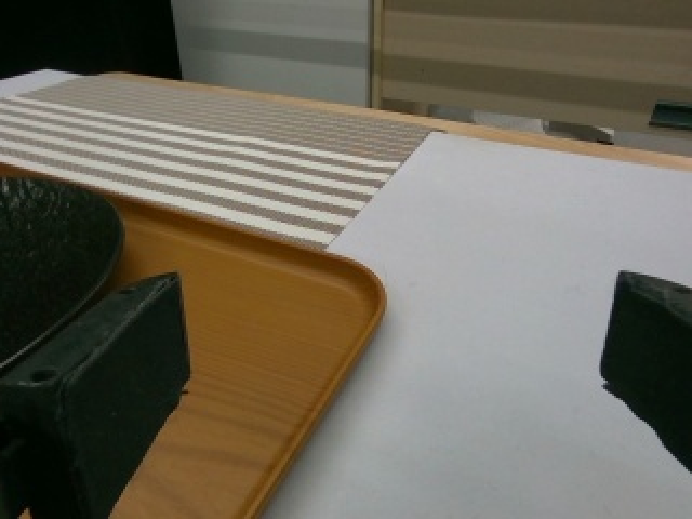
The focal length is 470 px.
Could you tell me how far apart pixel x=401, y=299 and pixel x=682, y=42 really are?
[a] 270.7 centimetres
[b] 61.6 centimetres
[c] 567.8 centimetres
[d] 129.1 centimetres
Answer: d
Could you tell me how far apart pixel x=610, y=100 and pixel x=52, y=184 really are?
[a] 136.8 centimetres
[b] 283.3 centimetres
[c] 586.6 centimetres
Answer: a
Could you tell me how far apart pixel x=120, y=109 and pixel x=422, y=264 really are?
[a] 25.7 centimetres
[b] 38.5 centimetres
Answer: b
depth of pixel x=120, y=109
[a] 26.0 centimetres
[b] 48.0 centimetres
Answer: b
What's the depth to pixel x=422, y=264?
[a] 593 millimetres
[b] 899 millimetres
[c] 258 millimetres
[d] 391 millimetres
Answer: c
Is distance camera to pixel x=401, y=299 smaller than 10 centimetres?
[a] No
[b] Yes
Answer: a
